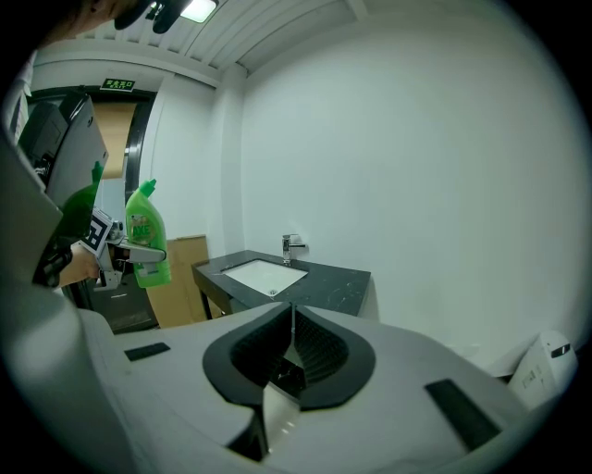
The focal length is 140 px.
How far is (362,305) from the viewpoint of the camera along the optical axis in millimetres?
440

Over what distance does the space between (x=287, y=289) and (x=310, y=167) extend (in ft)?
2.171

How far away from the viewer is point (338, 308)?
40.1 cm

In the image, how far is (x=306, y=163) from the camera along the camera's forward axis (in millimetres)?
768

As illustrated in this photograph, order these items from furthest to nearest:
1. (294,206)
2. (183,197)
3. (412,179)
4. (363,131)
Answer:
(183,197) > (294,206) > (363,131) > (412,179)

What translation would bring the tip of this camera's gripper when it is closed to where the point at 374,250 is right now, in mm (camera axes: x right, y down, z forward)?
(395, 25, 526)

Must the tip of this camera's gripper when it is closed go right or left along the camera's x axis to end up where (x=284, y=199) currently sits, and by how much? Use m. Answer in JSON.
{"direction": "left", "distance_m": 0.065}

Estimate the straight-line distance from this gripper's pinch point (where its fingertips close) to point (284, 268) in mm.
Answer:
709

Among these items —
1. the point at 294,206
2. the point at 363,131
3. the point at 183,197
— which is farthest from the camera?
the point at 183,197

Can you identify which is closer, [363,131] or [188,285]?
[363,131]

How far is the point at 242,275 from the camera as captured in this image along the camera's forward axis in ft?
2.267

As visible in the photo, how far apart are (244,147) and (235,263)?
37.59 inches

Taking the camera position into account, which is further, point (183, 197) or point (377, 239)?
point (183, 197)

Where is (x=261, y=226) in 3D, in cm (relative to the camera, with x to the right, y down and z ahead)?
(-26.0, -6.3, 104.1)

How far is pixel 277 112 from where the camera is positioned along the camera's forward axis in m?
0.822

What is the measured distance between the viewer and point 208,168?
41.75 inches

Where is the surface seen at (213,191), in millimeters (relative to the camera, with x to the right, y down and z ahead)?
(-687, -363, 1039)

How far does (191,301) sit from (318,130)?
5.427 ft

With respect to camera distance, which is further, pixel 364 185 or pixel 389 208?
pixel 364 185

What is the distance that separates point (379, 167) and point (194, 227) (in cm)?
144.7

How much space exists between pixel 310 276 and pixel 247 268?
391mm

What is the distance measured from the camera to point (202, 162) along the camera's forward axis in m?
1.091

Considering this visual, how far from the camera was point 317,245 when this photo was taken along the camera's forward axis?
2.655ft

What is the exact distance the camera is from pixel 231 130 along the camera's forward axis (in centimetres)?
97.5

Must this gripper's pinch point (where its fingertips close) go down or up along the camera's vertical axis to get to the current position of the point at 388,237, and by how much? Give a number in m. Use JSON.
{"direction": "up", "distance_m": 0.039}

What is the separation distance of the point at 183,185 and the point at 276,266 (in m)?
1.064

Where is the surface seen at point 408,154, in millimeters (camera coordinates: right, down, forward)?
(506, -361, 472)
